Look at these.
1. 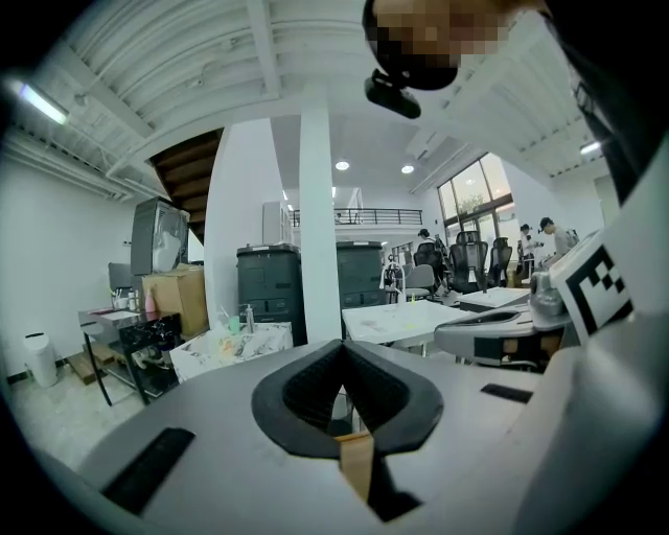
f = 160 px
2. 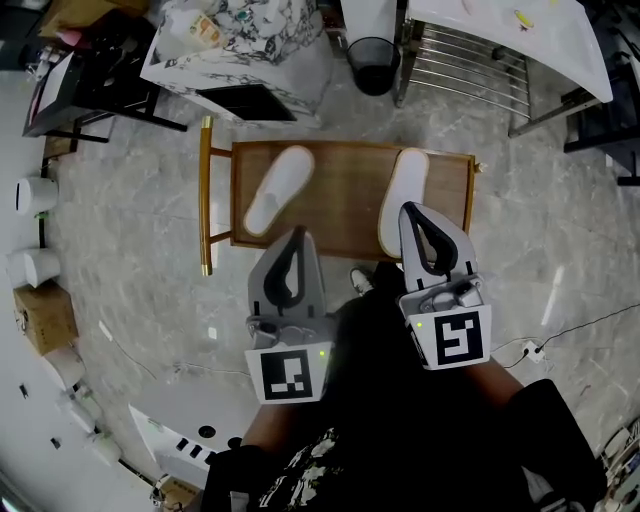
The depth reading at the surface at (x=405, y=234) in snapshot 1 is 21.6 ft.
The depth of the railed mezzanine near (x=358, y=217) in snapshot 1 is 21.6 ft.
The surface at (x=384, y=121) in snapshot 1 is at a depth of 10.9 ft.
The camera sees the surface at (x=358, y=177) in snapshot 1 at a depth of 19.8 ft.
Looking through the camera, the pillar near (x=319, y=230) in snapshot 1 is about 3.0 ft away.
